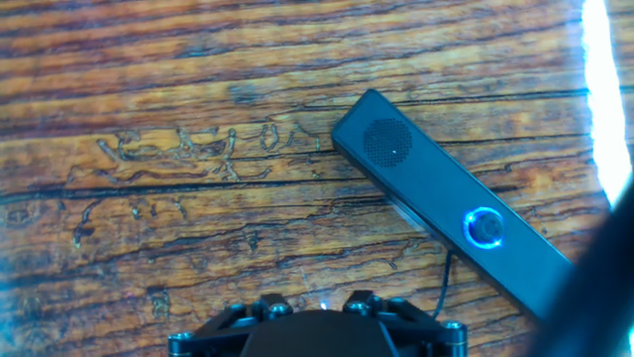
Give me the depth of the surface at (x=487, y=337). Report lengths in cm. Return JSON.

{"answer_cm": 45.1}

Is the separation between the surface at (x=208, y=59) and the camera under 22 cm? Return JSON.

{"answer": false}

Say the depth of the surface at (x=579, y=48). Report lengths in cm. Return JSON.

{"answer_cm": 45.6}

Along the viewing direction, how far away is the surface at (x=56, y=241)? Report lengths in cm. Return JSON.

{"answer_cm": 43.9}

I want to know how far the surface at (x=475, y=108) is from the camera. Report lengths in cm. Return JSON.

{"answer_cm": 45.3}

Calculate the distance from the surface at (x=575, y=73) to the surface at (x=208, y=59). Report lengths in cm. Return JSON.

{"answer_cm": 37.0}

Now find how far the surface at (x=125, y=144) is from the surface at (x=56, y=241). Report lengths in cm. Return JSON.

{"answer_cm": 11.5}

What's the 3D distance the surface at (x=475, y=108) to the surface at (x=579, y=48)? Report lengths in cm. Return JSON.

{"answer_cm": 12.4}

